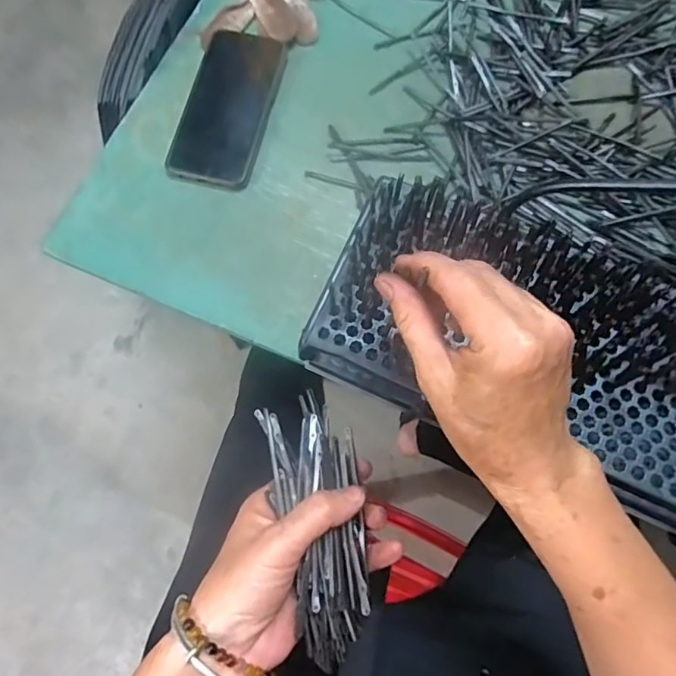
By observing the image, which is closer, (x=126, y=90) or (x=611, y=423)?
(x=611, y=423)

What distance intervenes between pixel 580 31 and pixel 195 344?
81.1 cm

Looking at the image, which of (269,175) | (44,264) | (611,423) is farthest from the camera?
(44,264)

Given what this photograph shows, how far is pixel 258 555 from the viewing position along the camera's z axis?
0.861 feet

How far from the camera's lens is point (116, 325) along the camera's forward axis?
3.407ft

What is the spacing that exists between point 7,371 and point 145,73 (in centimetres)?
75.3

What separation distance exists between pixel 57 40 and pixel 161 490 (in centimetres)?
110.7

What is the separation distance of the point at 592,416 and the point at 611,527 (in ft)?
0.332

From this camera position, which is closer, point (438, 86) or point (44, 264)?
point (438, 86)

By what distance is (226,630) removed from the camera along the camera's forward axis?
25.2 centimetres

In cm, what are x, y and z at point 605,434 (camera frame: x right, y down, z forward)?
(16.6, 6.0, 31.2)

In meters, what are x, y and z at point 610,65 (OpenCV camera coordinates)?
(0.267, -0.267, 0.492)

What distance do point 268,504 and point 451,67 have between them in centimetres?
43.6

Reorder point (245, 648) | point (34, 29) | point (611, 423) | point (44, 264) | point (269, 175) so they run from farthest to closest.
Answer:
point (34, 29)
point (44, 264)
point (269, 175)
point (611, 423)
point (245, 648)

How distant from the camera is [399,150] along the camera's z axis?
0.470m

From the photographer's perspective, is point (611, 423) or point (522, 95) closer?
point (611, 423)

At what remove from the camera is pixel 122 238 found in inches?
17.43

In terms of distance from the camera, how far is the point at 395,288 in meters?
0.255

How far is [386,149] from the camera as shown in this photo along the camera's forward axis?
46.9 centimetres

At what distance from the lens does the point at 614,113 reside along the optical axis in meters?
0.482

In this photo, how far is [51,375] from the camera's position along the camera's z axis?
1.001 m

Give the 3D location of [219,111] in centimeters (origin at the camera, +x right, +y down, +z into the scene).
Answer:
(-11.1, -21.3, 47.2)

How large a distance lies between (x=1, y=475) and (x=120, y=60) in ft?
2.701
